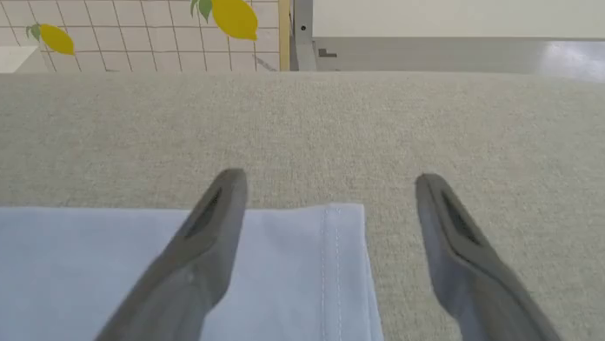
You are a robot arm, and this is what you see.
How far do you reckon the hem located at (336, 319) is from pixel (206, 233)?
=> My estimate is 9.9 cm.
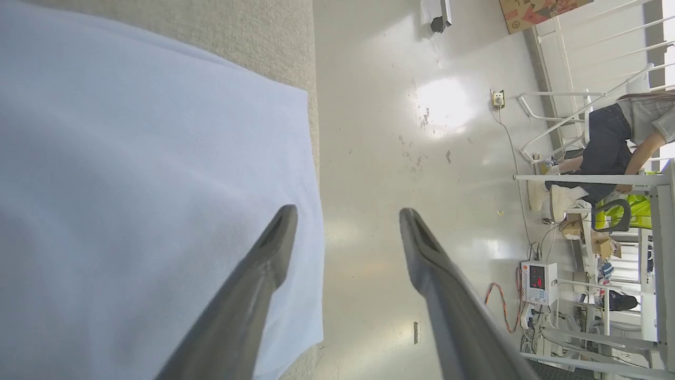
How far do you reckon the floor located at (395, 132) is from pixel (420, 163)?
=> My estimate is 17.7 cm.
